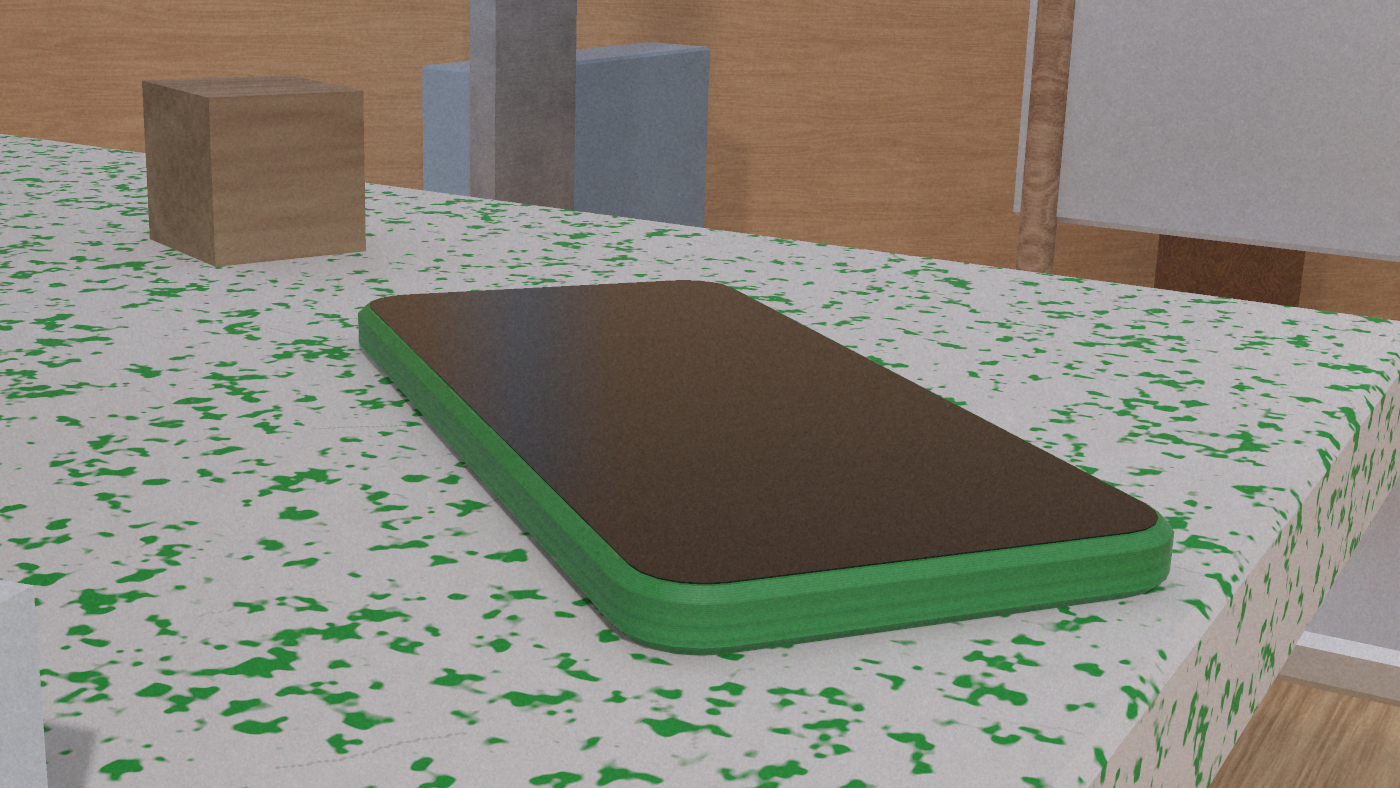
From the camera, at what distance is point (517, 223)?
0.438 m

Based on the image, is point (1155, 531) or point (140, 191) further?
point (140, 191)

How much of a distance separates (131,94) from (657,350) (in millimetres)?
2360

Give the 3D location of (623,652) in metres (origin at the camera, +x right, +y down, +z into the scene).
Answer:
(-0.008, 0.028, 0.193)

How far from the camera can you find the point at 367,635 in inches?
7.67

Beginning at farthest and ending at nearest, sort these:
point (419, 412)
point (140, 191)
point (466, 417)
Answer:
point (140, 191) > point (419, 412) > point (466, 417)

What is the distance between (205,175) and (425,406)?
13.1cm

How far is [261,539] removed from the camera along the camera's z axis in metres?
0.222

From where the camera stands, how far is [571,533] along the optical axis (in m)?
0.208

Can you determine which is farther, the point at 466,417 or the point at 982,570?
the point at 466,417

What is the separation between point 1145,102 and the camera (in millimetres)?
1289

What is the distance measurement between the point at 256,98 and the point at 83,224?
0.233ft

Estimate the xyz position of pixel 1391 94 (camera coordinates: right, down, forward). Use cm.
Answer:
(46.8, -20.3, 120.9)

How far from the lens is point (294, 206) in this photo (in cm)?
38.5

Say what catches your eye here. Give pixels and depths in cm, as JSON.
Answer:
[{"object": "cube", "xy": [254, 168], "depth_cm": 37.7}]

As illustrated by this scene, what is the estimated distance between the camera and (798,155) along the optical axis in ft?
9.115

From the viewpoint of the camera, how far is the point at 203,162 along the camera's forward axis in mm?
374

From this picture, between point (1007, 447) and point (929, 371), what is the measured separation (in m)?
0.071
